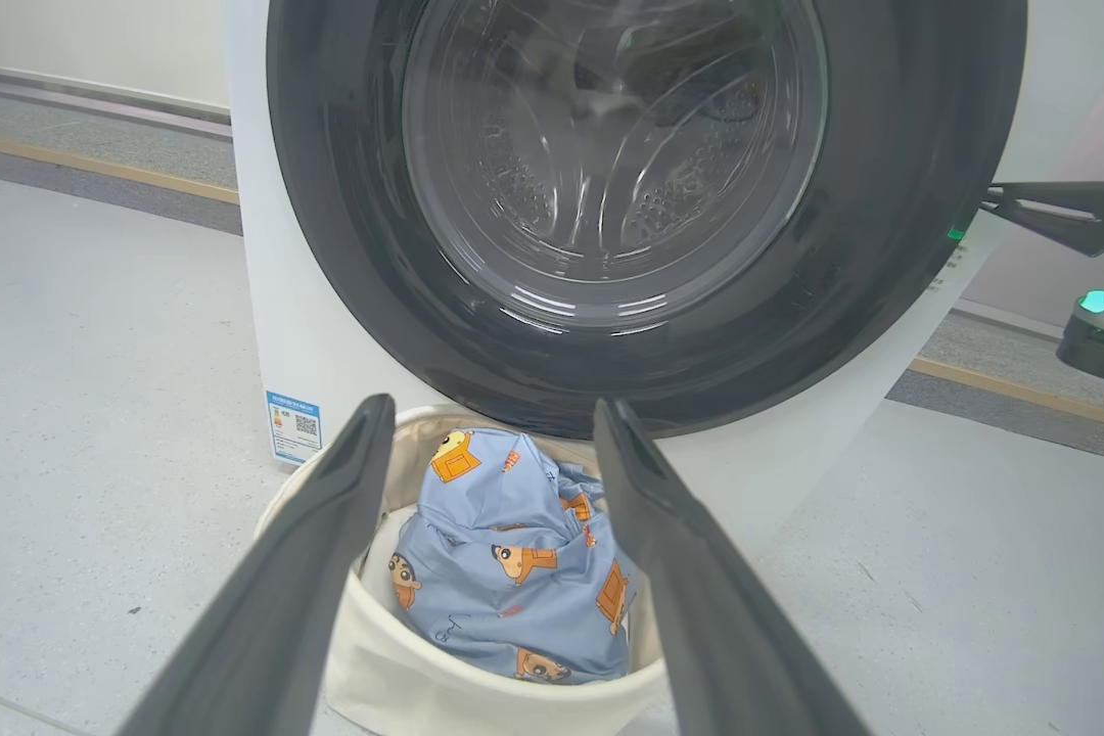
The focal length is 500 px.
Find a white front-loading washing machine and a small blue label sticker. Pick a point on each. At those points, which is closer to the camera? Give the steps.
White front-loading washing machine: at (597, 197), depth ≈ 41.8 cm
Small blue label sticker: at (292, 415), depth ≈ 57.8 cm
Compare the depths: 41.8 < 57.8
Answer: white front-loading washing machine
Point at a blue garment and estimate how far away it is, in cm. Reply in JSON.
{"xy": [510, 565], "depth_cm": 37.4}
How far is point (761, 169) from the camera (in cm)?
36.3
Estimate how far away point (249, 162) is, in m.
0.423
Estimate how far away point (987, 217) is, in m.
0.336
